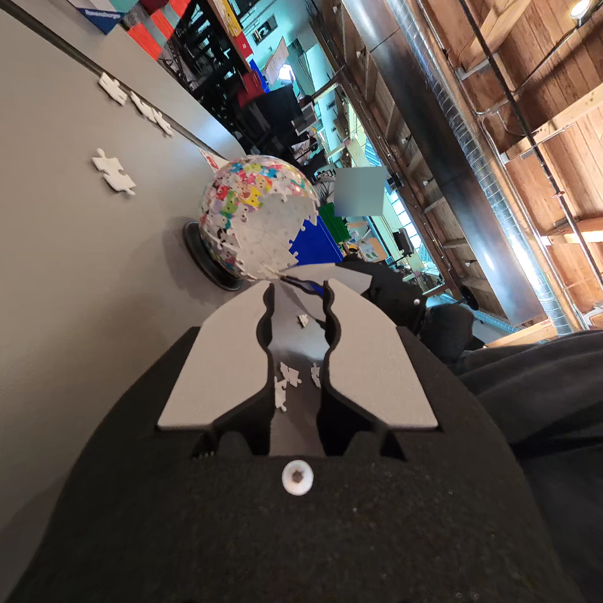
[request] how far is it the spot at x=196, y=356 to the spot at x=469, y=361
Report lengths in m. Number only.
[reply] 0.38
[request] how far is it the spot at x=293, y=558 to the spot at x=241, y=69
Report lengths in m. Number only.
[reply] 3.61
[request] how far is it the spot at x=598, y=204 to the spot at x=421, y=98
Report lengths in m. Number only.
[reply] 2.53
